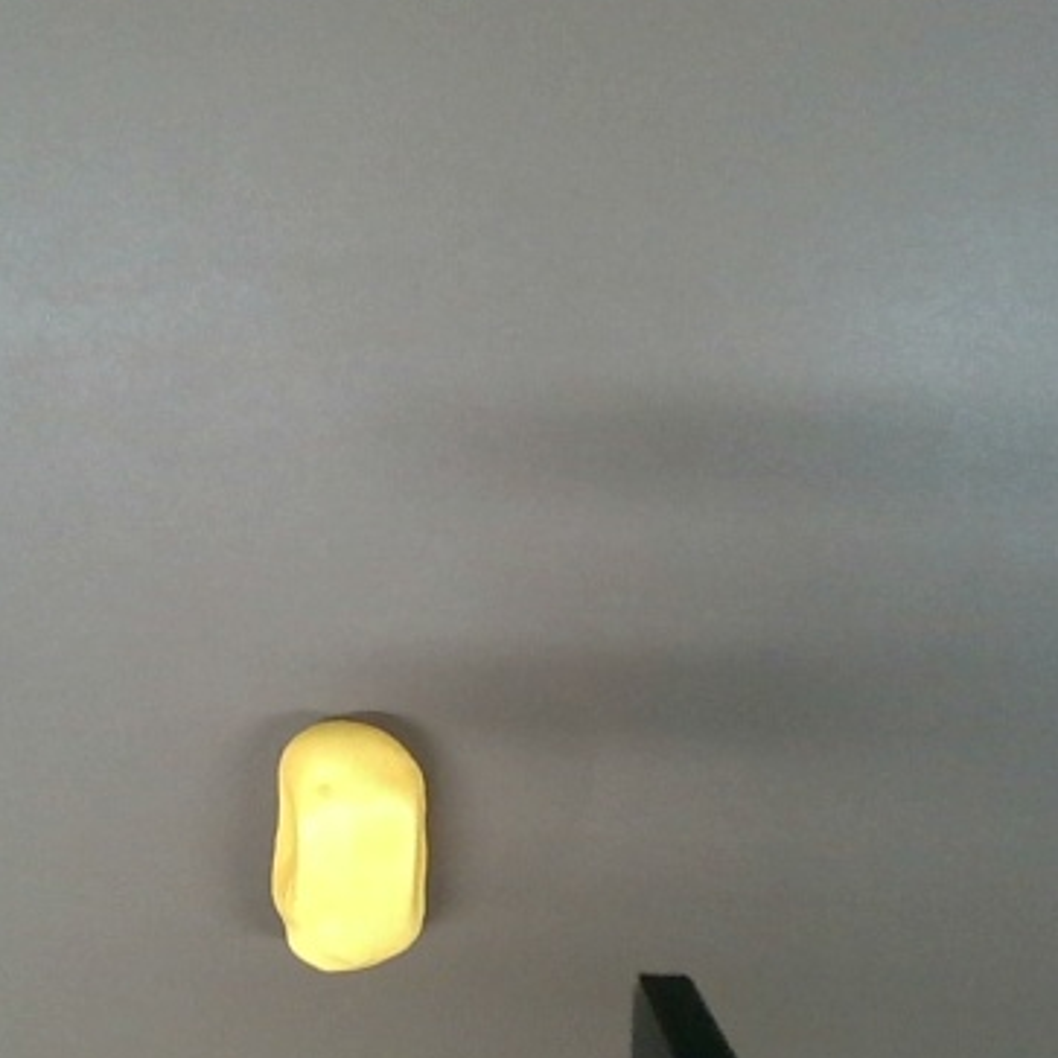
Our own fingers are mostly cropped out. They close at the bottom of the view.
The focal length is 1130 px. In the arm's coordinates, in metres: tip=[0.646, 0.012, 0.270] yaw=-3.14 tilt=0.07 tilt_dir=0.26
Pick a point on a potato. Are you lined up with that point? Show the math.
Potato: at (357, 843)
Where the gripper would land: (394, 715)
Offset right in the picture ≈ -0.011 m
Offset up in the picture ≈ -0.036 m
Picture right, in the arm's axes = (cos(yaw), sin(yaw)) = (cos(-3.14), sin(-3.14)) = (-1.000, -0.002)
Picture up, in the arm's axes = (-sin(yaw), cos(yaw)) = (0.002, -1.000)
Move = offset right × picture right + offset up × picture up = -0.011 × (-1.000, -0.002) + (-0.036) × (0.002, -1.000) = (0.011, 0.036) m
New position = tip + move = (0.646, 0.012) + (0.011, 0.036) = (0.657, 0.048) m
Length of the move = √(0.011² + 0.036²) = 0.038 m
Lined up (within 0.02 m)? 0.038 ≥ 0.02, so no
